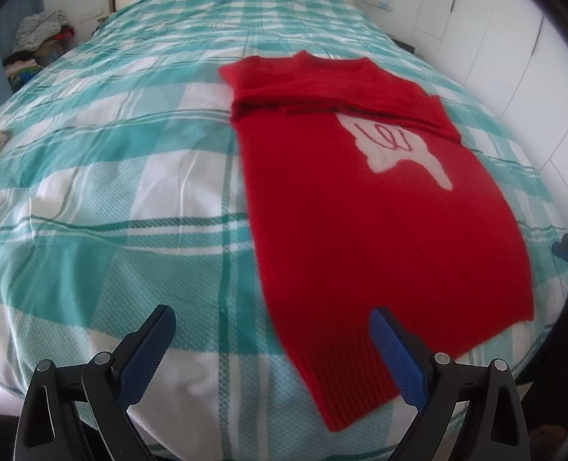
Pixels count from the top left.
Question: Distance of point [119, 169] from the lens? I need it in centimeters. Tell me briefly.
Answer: I'd say 18.4 cm.

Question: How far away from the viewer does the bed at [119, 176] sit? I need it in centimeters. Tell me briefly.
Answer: The bed at [119, 176] sits about 17.9 cm away.

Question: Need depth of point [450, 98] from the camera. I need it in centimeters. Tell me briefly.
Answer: About 41.5 cm.

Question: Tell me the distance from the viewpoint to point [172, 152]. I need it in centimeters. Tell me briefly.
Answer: I'd estimate 19.9 cm.

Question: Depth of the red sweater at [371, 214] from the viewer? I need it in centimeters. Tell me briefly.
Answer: The depth is 17.8 cm.

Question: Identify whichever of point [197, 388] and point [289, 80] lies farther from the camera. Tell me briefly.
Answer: I think point [289, 80].

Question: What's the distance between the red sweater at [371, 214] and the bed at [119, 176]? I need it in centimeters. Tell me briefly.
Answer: Straight line: 22.2 cm.

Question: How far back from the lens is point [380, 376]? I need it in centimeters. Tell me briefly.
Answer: Point [380, 376] sits about 11.0 cm away.

